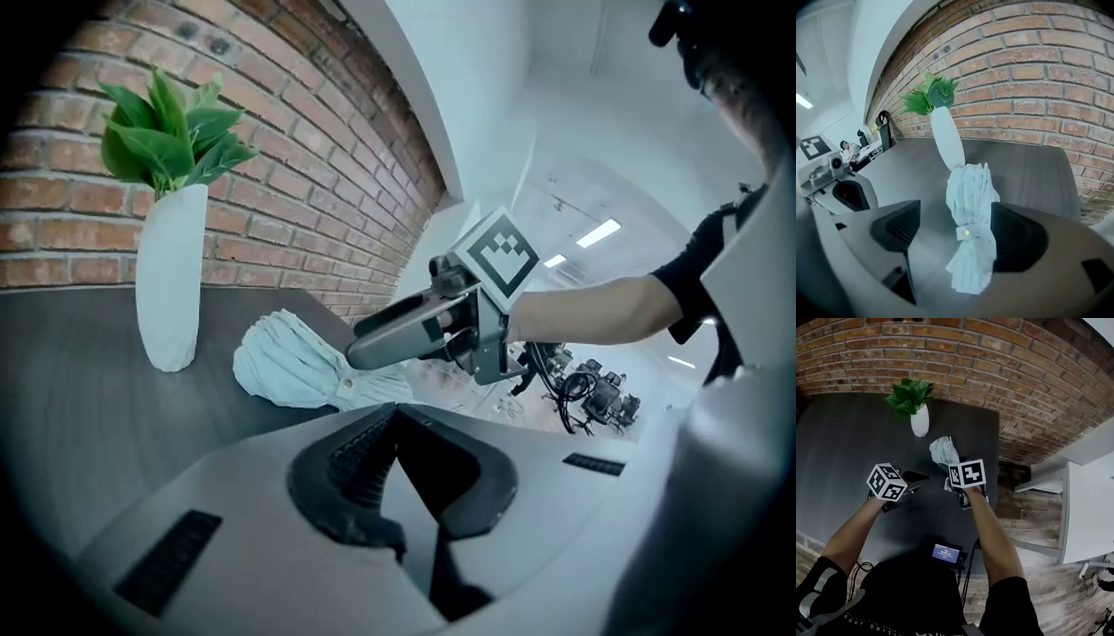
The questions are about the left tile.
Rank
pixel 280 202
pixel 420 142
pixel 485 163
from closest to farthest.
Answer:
1. pixel 280 202
2. pixel 420 142
3. pixel 485 163

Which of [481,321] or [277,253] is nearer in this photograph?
[481,321]

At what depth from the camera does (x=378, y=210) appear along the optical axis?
627 millimetres

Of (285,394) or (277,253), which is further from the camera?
(277,253)

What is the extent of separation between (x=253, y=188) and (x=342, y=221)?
28.0 cm

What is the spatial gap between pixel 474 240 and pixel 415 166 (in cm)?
74.0

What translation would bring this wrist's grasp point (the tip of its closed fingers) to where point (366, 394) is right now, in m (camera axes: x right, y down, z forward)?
(-0.044, 0.042, 0.103)

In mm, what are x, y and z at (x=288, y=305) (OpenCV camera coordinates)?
(-264, -24, 419)

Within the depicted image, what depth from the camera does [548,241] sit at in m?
3.27

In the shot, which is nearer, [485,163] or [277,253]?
[277,253]

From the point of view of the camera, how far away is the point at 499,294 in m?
0.14

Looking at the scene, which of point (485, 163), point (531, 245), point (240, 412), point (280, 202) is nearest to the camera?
point (531, 245)

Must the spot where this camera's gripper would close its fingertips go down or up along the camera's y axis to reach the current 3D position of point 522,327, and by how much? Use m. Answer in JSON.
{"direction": "up", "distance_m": 0.040}

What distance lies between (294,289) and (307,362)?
1.307 ft

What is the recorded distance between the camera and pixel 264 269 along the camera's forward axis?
15.99 inches

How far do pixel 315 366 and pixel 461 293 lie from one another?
6.56 inches

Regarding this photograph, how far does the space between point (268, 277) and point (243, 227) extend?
0.479 ft

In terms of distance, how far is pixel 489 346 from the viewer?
0.17 m

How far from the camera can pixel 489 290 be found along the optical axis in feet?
0.45

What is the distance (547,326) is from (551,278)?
17.323 ft

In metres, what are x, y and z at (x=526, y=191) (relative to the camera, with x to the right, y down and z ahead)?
(2.139, -2.033, 2.403)

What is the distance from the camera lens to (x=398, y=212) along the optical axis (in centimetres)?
72.7

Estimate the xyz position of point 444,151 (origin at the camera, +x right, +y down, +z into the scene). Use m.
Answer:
(0.180, -0.617, 0.567)

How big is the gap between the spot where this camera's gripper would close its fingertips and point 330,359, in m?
0.13

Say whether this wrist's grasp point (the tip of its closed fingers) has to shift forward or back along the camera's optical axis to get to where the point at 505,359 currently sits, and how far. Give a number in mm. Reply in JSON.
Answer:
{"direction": "forward", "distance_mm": 69}

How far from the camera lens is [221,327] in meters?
0.24

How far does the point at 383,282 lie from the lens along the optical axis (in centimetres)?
94.2
